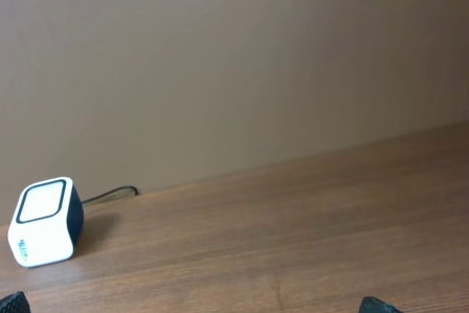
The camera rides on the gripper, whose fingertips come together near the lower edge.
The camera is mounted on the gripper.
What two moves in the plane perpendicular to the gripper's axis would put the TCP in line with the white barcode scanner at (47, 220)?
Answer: left by 20.9 cm / down by 17.2 cm
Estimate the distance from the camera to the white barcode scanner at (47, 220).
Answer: about 48.2 cm
